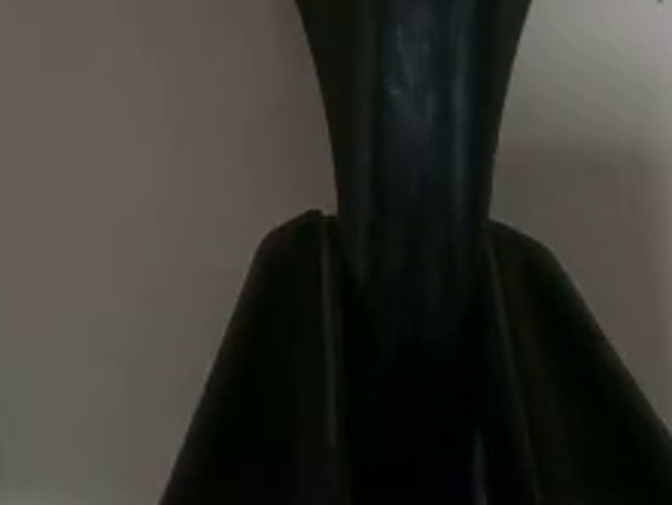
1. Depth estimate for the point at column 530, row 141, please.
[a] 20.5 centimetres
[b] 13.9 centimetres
b
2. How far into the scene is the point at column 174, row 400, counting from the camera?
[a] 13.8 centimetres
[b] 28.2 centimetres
a
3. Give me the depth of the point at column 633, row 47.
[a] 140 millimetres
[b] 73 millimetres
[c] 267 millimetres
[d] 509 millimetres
a
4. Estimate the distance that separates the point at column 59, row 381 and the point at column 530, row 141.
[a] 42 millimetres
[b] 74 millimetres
b
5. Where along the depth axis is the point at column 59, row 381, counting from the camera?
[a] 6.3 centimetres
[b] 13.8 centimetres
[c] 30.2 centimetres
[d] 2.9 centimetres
b
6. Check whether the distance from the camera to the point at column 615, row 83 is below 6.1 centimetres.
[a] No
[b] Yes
a
